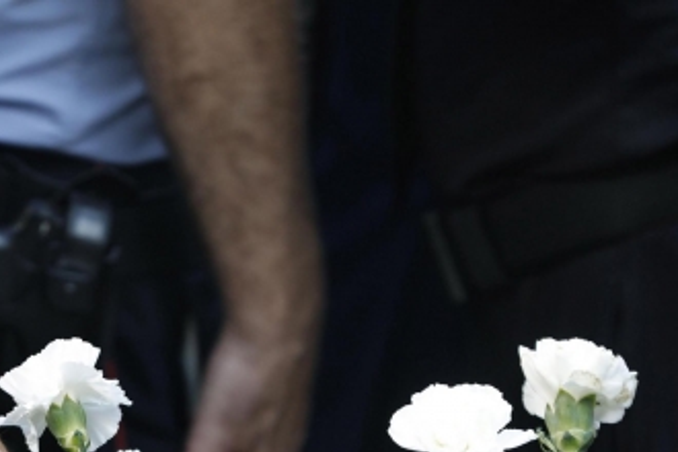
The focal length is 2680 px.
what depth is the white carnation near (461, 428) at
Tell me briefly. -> 1.38 m, roughly.
